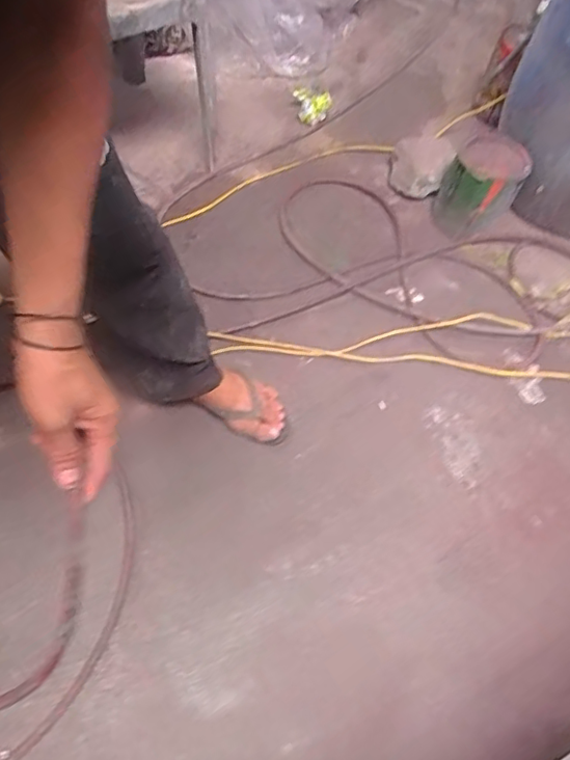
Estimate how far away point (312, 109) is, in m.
1.606
